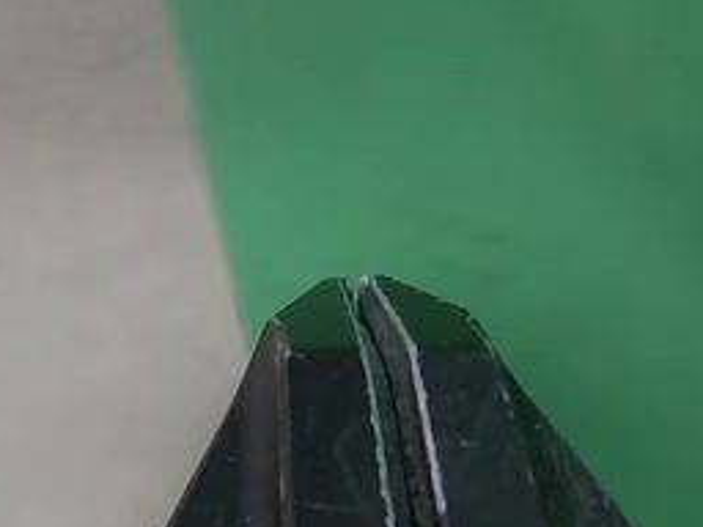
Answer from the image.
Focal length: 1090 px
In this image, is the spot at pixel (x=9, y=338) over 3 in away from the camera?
Yes
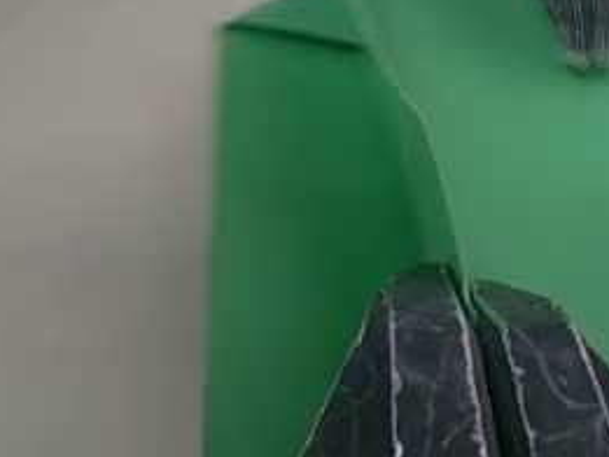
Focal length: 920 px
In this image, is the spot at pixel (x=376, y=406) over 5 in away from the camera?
No
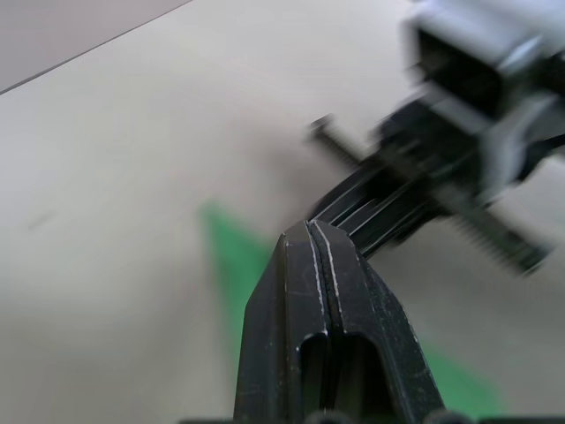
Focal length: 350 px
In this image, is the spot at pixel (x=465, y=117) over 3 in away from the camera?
Yes
